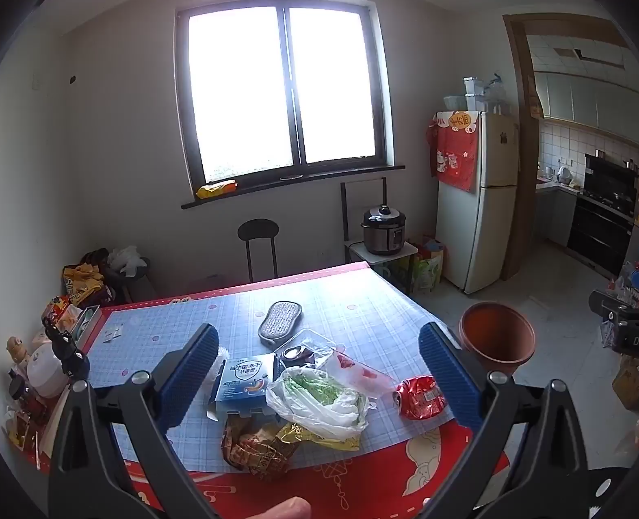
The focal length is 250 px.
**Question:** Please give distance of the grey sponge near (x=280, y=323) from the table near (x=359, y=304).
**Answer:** 0.23 m

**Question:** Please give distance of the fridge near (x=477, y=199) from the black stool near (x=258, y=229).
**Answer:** 1.42 m

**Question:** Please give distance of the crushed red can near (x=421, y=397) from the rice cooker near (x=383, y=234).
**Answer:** 1.18 m

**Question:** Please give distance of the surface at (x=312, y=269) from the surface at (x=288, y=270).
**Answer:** 0.18 m

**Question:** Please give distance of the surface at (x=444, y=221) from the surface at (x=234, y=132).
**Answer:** 1.66 m

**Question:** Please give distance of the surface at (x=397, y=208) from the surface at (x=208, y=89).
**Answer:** 1.63 m

